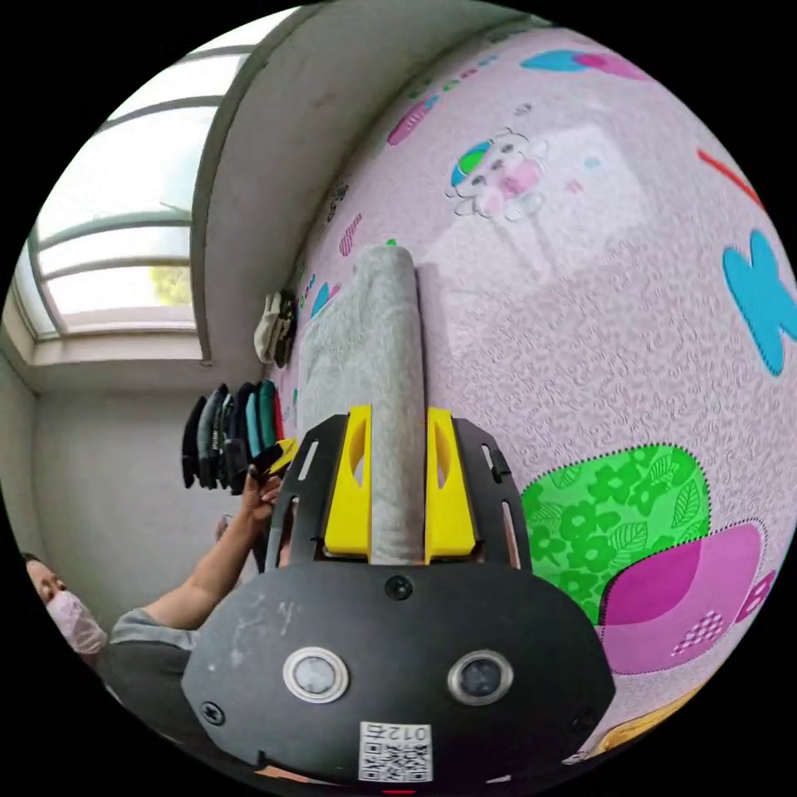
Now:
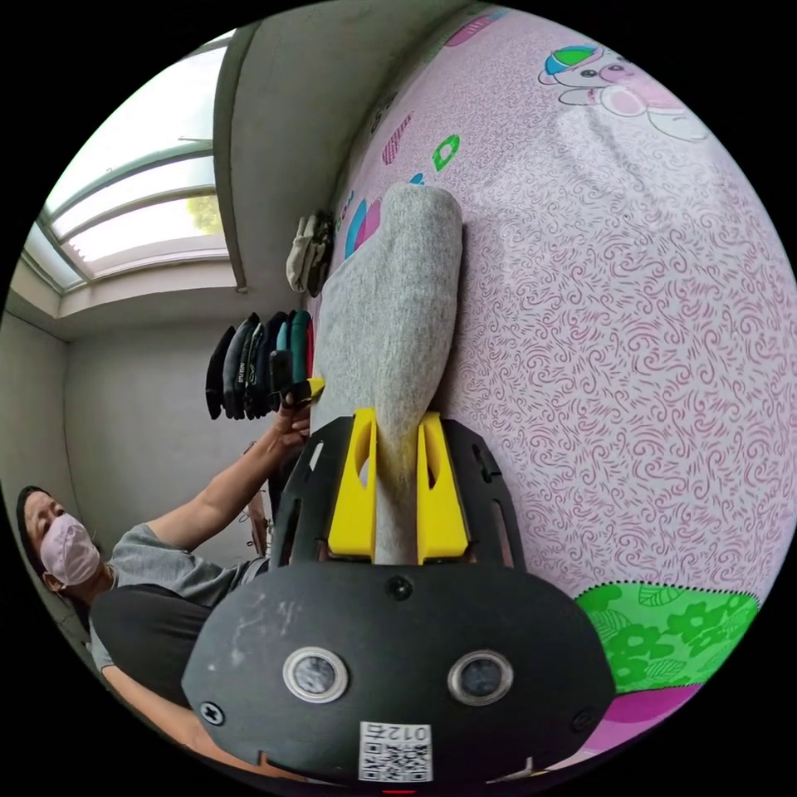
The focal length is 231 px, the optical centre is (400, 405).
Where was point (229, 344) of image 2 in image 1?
[201, 412]
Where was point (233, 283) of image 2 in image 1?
[199, 356]
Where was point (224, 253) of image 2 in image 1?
[191, 326]
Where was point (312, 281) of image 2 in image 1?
[279, 353]
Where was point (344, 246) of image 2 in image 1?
[313, 314]
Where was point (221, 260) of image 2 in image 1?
[188, 332]
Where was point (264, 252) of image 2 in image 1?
[230, 326]
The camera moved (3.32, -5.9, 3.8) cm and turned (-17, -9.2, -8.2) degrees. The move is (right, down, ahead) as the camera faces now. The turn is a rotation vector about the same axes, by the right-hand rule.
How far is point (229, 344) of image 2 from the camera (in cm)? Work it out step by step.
Same point in image 1: (201, 412)
Lens distortion: too large to triangulate
Depth by eye ≈ 82.7 cm
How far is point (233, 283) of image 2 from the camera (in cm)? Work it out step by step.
Same point in image 1: (199, 356)
Lens distortion: too large to triangulate
Depth by eye ≈ 125.8 cm
